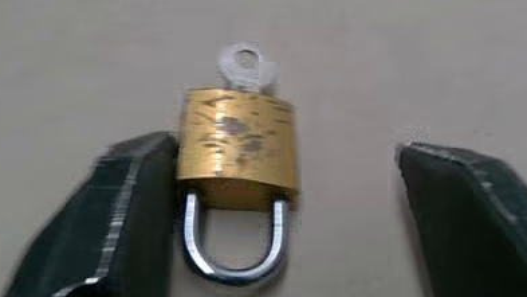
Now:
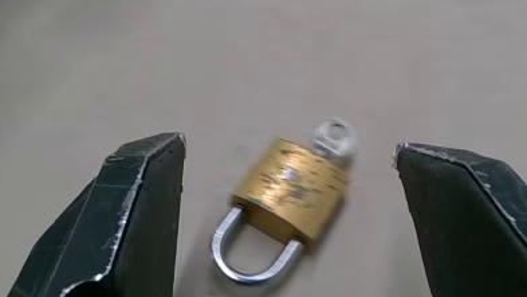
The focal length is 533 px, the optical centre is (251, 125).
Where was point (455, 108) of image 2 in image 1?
[471, 24]
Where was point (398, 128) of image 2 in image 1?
[413, 51]
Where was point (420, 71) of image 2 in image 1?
out of view
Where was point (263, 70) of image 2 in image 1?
[246, 0]
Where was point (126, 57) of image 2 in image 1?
out of view
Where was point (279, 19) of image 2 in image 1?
out of view
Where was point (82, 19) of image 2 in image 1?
out of view
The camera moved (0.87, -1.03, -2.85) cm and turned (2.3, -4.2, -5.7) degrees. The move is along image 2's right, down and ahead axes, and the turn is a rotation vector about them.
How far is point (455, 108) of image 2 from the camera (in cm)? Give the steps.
In image 1: (471, 24)
Lens distortion: small
Corrected for the turn = (471, 24) rotated by (-2.3, 4.2, 5.7) degrees = (525, 68)
Parallax in x = 525 - 455 = 70 px
Pixels from centre = 525 - 251 = 274 px
Depth = (focal length * move right - pixels from centre * move ahead) / parallax = (533 * 0.87 - 274 * (-2.85)) / 70 = (463.71 - (-780.9)) / 70 = 1244.61 / 70 = 17.8 cm
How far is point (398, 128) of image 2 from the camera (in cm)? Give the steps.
In image 1: (413, 51)
Lens distortion: small
Corrected for the turn = (413, 51) rotated by (-2.3, 4.2, 5.7) degrees = (462, 90)
Parallax in x = 462 - 398 = 64 px
Pixels from centre = 462 - 251 = 211 px
Depth = (focal length * move right - pixels from centre * move ahead) / parallax = (533 * 0.87 - 211 * (-2.85)) / 64 = (463.71 - (-601.35)) / 64 = 1065.06 / 64 = 16.6 cm
